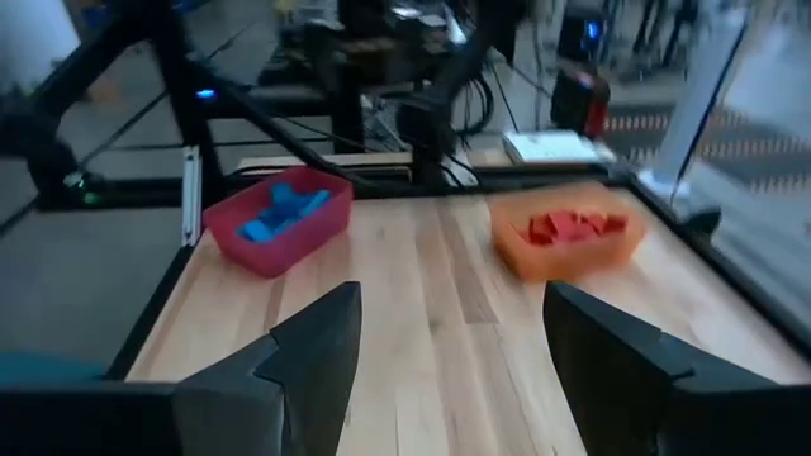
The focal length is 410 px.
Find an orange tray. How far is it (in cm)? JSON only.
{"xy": [559, 261], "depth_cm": 52.5}
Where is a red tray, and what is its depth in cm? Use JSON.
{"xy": [269, 259], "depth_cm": 52.3}
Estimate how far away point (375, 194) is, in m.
0.709
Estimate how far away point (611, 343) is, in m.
0.074
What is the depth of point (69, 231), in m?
1.935
